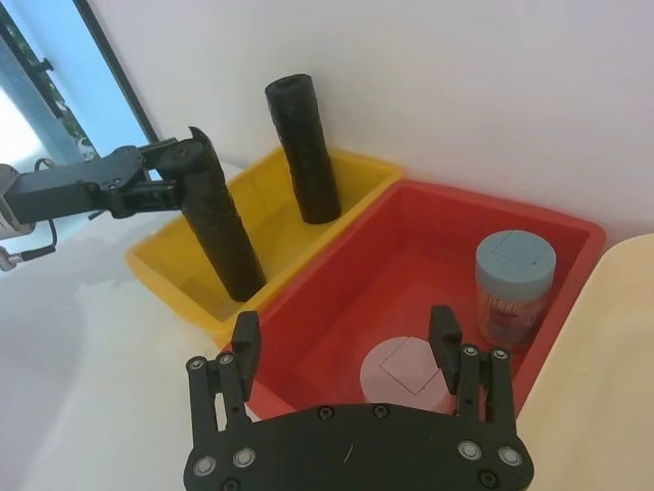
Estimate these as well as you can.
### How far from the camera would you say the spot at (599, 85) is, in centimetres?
Maybe 25.3 centimetres.

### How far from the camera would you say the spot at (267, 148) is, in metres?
I'd estimate 0.548 metres.

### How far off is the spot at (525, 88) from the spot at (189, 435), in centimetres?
36.5 centimetres or so.

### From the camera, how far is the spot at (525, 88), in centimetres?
Approximately 28.5 centimetres.

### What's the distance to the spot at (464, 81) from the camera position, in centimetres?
Maybe 31.2 centimetres.

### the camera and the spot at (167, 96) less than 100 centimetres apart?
yes

